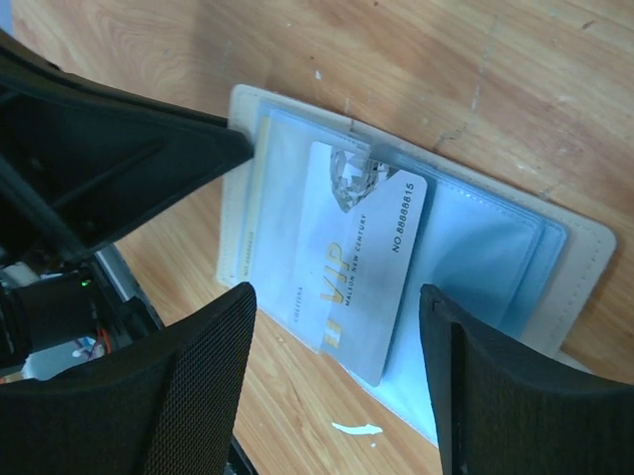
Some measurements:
Q: How far must the end effector move forward until its tips are level with the credit cards at (x=360, y=256) (cm)?
A: roughly 2.2 cm
Q: What's the distance from the claw tips to the card holder at (x=583, y=263) (cm)?
A: roughly 7.7 cm
Q: sideways move needed to align with the credit cards at (x=360, y=256) (cm)?
A: right 0.8 cm
